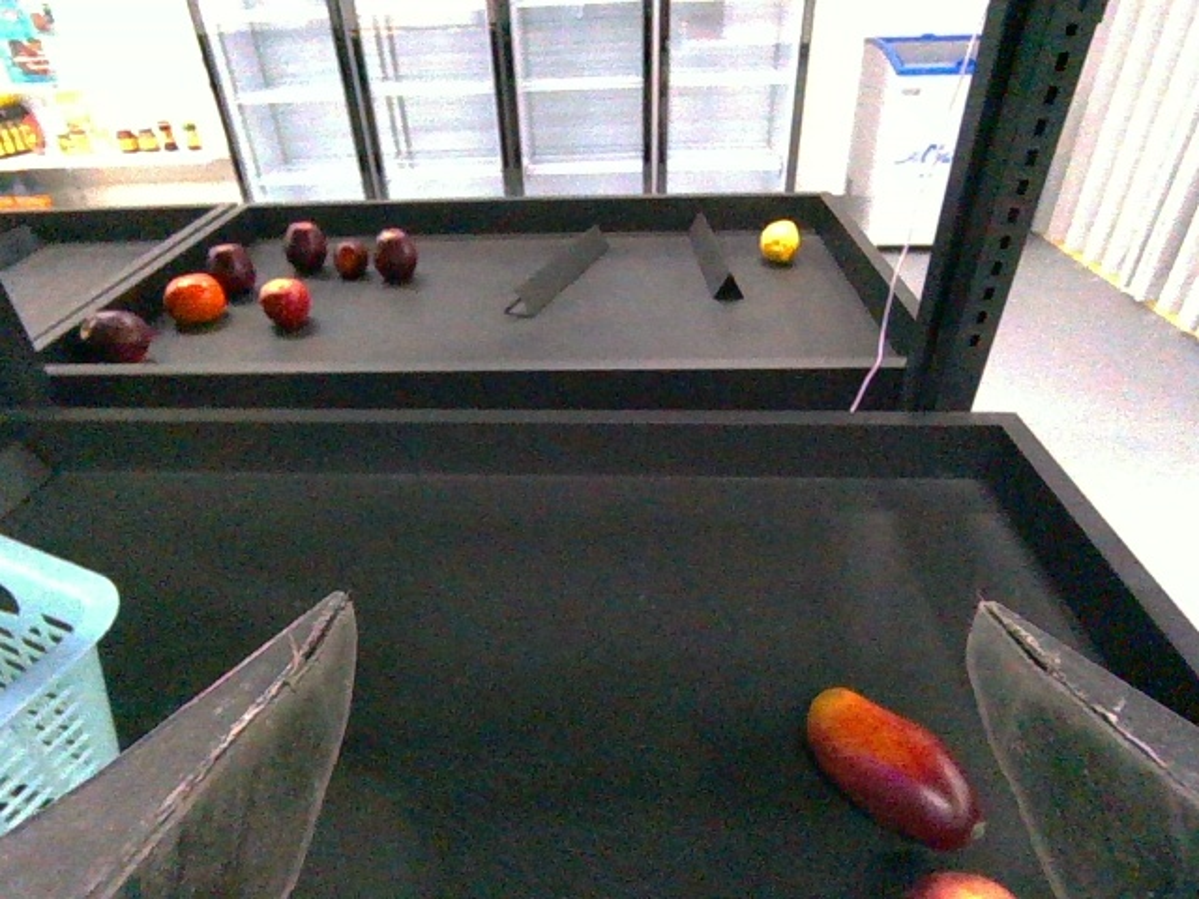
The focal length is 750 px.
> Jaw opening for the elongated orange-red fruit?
0.065 m.
